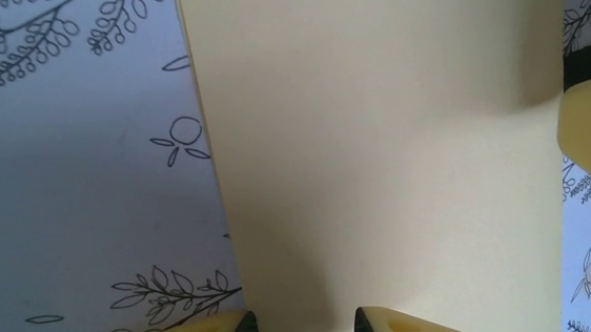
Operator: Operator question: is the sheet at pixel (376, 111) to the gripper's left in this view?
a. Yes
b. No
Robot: b.
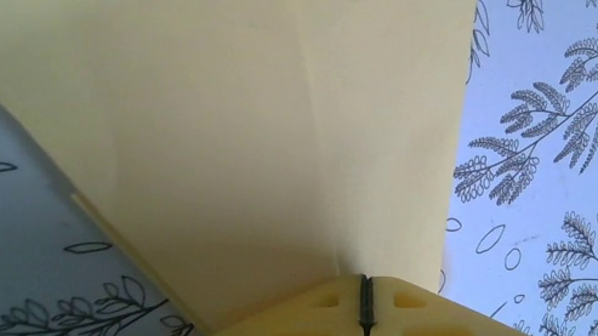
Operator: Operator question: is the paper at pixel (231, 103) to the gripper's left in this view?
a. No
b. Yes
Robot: b.
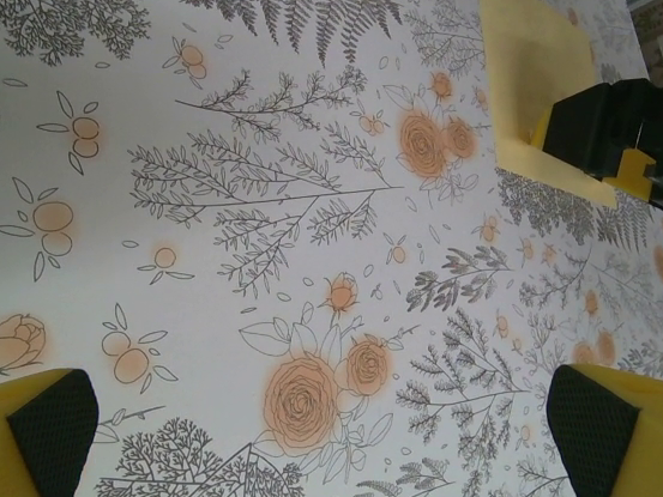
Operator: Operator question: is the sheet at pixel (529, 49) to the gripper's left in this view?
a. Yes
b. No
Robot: b.
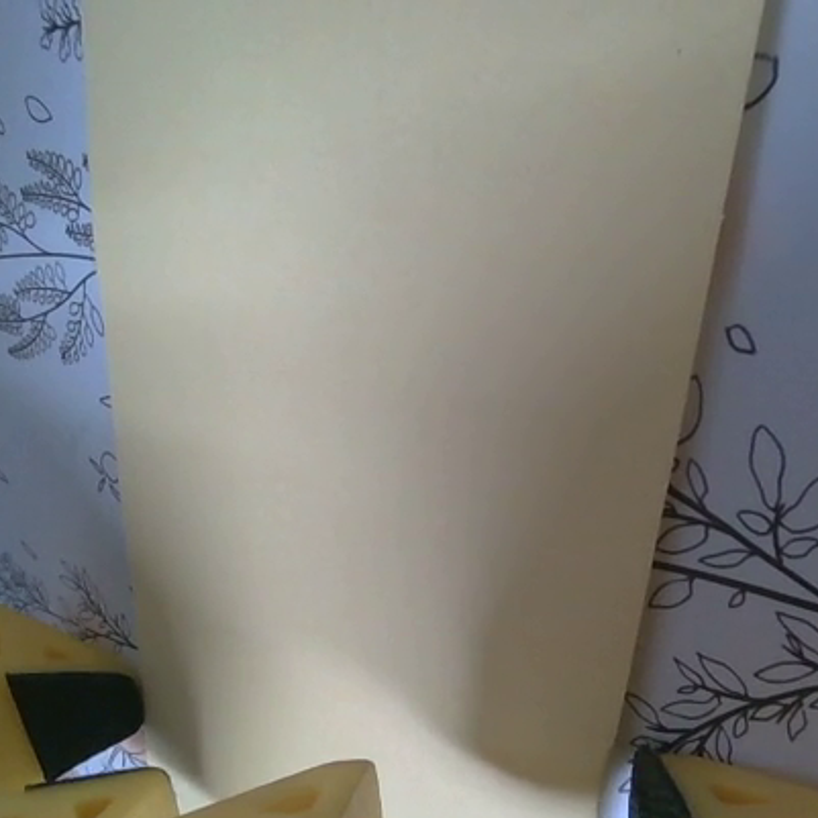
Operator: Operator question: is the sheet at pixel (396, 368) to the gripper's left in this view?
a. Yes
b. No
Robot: a.
